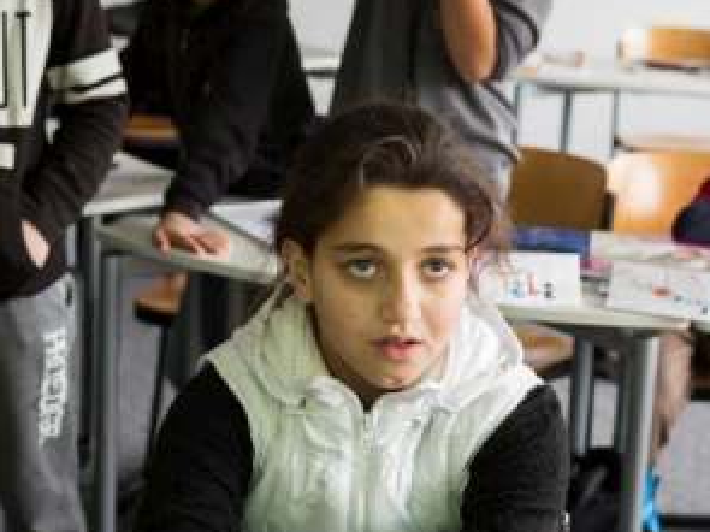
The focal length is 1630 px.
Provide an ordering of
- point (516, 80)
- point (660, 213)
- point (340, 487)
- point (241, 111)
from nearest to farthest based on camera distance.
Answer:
point (340, 487), point (241, 111), point (660, 213), point (516, 80)

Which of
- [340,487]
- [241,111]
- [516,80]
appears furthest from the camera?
[516,80]

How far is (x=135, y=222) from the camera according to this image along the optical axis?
2.64 m

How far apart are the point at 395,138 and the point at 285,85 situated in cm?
137

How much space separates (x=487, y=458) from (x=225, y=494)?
23 centimetres

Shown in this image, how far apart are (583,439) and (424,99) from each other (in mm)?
953

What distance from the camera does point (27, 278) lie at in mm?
2068

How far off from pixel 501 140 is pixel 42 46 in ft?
2.67

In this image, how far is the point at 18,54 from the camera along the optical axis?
2030 millimetres

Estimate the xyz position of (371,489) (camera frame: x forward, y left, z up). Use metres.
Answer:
(1.44, -0.02, -0.20)

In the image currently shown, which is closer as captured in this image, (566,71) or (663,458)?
(663,458)

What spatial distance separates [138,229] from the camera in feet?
8.50

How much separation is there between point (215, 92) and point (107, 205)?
34cm

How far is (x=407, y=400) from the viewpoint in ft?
4.73

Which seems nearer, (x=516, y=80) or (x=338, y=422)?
(x=338, y=422)

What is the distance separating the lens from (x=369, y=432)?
1444 mm

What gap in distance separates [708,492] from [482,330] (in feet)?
7.52

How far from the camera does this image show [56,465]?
218 centimetres

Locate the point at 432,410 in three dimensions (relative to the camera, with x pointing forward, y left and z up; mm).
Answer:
(1445, -69, -128)

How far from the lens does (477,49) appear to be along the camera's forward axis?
7.87 ft

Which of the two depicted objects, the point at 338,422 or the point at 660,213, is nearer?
the point at 338,422

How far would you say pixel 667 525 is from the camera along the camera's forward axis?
337cm

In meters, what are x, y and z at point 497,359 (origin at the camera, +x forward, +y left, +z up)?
(1.48, -0.13, -0.09)
